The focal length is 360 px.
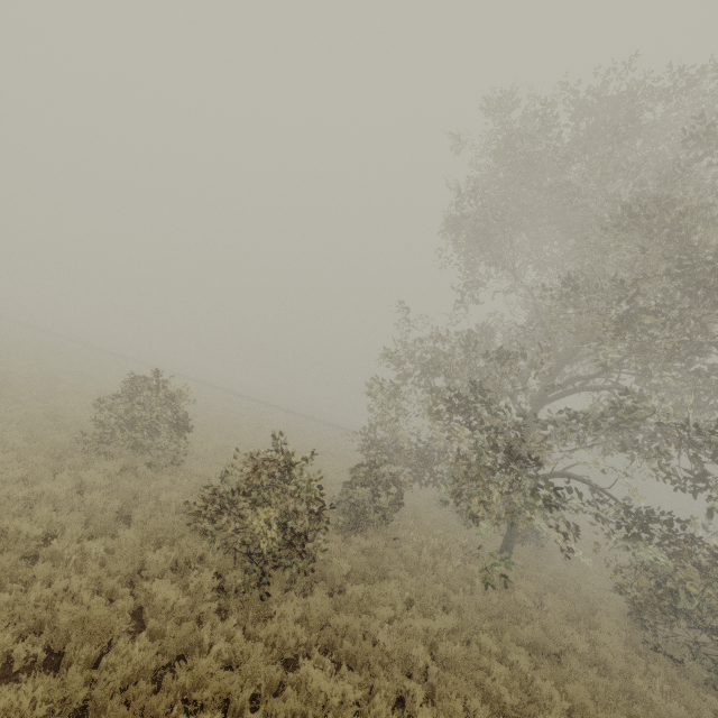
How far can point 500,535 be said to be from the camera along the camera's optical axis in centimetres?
1862

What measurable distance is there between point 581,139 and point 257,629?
17.4 meters

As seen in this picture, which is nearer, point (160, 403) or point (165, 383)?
point (165, 383)

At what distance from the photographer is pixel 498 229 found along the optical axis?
14.0 metres

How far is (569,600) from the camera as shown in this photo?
12.8 m

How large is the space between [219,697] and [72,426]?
11.0 metres

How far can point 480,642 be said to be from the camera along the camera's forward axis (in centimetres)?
823

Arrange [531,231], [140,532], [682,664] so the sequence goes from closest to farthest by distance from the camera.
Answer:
[140,532] → [682,664] → [531,231]

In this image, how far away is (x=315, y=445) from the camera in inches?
1051

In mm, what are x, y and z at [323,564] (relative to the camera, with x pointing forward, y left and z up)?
(9688, 954, -5555)

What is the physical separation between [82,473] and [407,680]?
9.12 meters

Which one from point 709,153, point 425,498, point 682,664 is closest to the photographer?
point 709,153

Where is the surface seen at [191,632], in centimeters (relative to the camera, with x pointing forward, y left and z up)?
(586, 274, -446)

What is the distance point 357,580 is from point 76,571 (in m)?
6.09

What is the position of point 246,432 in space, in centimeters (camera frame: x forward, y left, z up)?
(2167, 681, -444)

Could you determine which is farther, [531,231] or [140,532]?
[531,231]

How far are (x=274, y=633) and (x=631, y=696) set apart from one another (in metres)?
8.66

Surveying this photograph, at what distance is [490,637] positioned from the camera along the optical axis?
889 centimetres

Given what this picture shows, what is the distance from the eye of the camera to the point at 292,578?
843 centimetres

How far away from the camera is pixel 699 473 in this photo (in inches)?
377

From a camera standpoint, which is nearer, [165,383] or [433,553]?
[165,383]

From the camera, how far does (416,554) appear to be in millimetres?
11672
